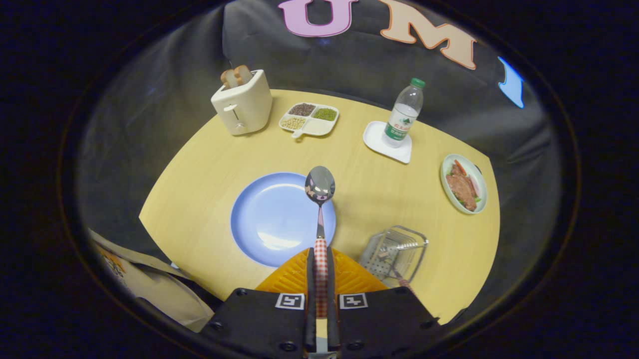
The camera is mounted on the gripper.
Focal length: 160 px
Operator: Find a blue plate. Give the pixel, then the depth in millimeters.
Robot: 269,219, 310 mm
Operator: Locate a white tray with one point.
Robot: 384,148
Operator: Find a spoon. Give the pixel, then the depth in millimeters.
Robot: 320,185, 195 mm
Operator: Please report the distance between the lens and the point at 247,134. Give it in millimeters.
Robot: 438
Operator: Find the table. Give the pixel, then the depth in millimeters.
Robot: 209,160, 399 mm
